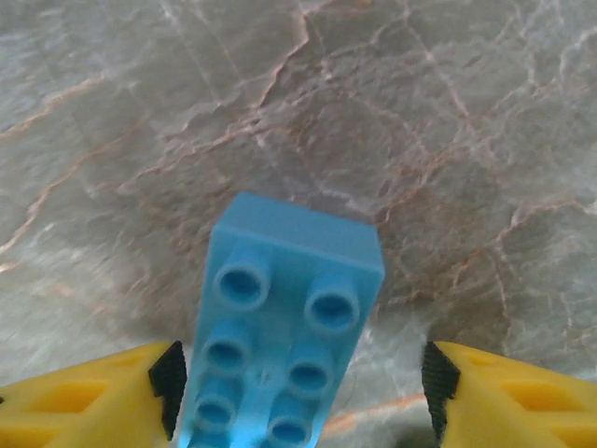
To center the light blue brick @ (x=289, y=317) on the gripper's axis, what sideways and vertical motion is required?
(1) left by 3 mm, then up by 26 mm (2) left by 3 mm, then down by 26 mm
Answer: (1) left by 3 mm, then up by 26 mm
